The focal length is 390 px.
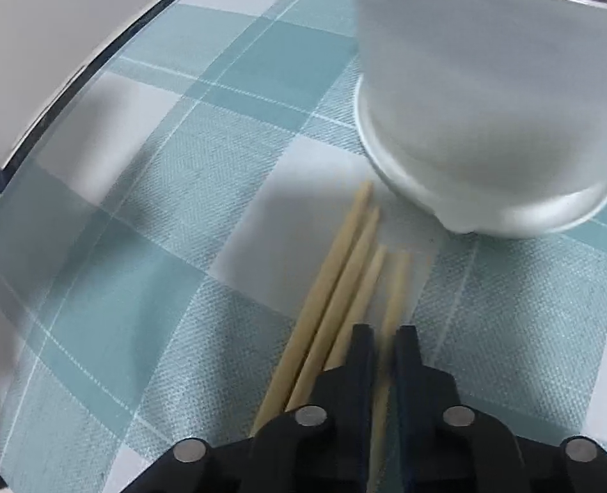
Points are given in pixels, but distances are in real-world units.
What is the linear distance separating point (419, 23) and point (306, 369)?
10.3cm

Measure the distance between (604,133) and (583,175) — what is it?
2.3 cm

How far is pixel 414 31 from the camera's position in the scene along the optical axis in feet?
0.24

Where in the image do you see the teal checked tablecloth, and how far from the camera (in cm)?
(151, 176), 16.8 cm

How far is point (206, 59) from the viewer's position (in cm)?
19.5

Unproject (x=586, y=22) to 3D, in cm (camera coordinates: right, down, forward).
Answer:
(4.5, -3.9, 4.6)

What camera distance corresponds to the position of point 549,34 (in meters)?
0.05

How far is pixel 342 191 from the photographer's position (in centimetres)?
14.9

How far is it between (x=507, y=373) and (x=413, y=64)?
98 mm

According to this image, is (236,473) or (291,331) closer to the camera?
(236,473)

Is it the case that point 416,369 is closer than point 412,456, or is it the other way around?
point 412,456

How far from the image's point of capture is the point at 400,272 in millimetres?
132

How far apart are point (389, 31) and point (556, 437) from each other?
5.15 inches

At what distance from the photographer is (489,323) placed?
0.12 metres

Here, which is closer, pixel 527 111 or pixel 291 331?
pixel 527 111

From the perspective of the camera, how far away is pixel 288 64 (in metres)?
0.18

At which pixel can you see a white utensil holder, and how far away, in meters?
(503, 48), 0.061 meters

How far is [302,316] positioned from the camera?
0.429 feet

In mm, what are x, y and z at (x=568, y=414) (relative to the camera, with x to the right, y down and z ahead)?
(85, 58, 101)
